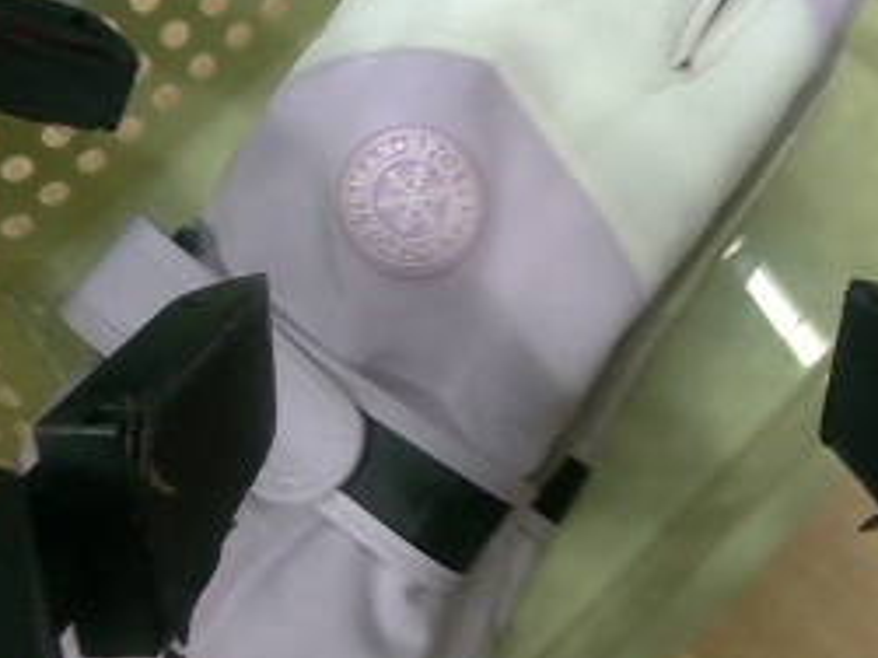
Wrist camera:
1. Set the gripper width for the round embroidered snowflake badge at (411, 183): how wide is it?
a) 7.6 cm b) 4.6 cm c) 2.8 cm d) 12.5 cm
c
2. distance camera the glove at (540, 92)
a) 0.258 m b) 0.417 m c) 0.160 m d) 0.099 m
c
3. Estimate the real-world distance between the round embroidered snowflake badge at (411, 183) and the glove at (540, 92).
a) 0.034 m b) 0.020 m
a
